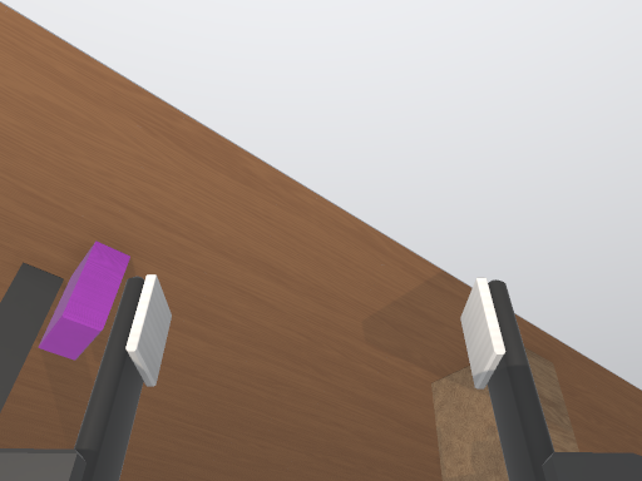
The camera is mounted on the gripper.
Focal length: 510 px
Along the camera's viewing axis, the spot at pixel [256, 347] is 6 feet out.
Along the camera's viewing axis, the spot at pixel [581, 450] is 7 feet out.
Along the camera's viewing axis, the spot at pixel [290, 207] is 4 feet out.
Along the camera's viewing axis, the spot at pixel [626, 331] is 1 foot out.
Along the camera's viewing axis, the spot at pixel [166, 276] is 5 feet out.
Along the camera's viewing axis, the spot at pixel [213, 173] is 4 feet out.
Measured in 3D, the distance from the spot at pixel [302, 59] to the spot at pixel [290, 207] is 3 feet.
